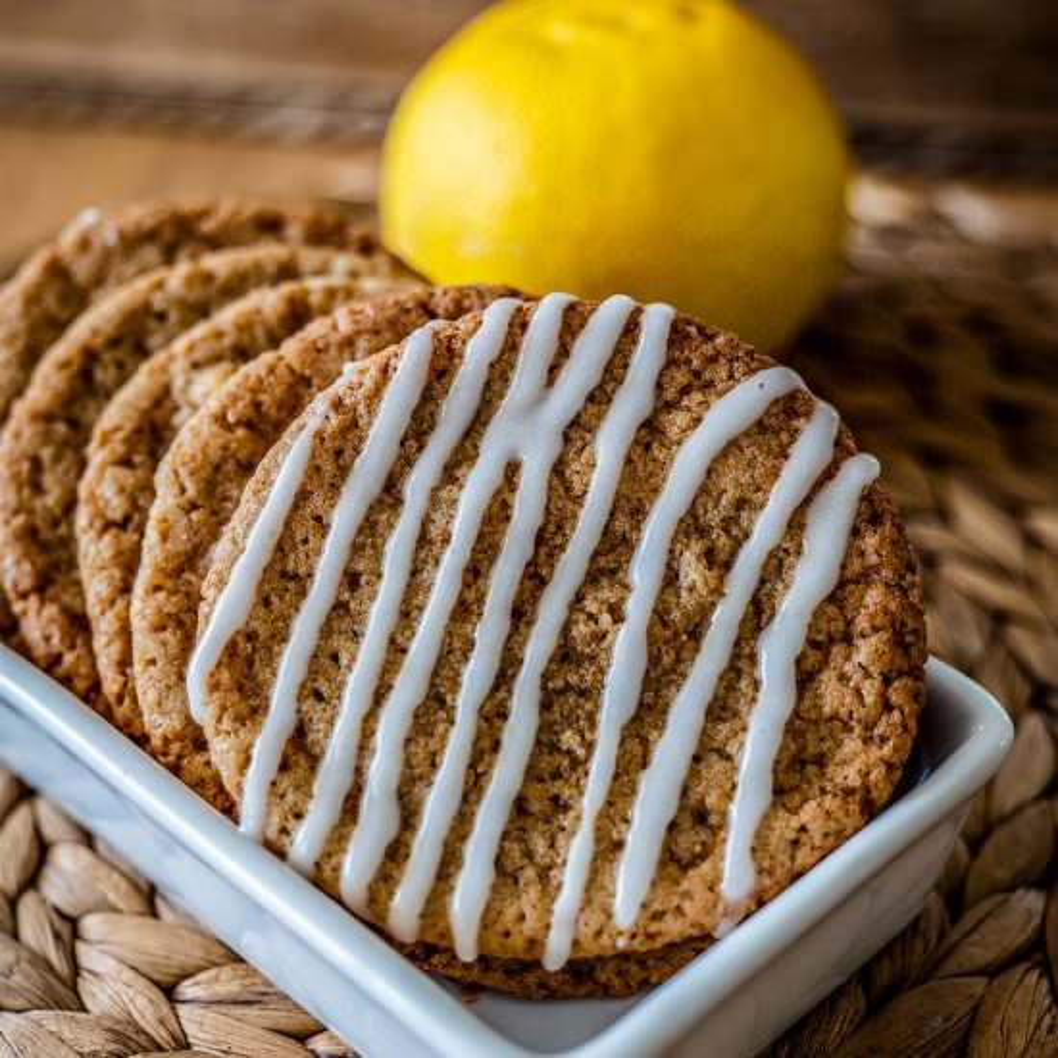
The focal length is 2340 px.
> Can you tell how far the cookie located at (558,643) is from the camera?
Estimated at 26.5 centimetres.
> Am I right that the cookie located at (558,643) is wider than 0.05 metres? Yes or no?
yes
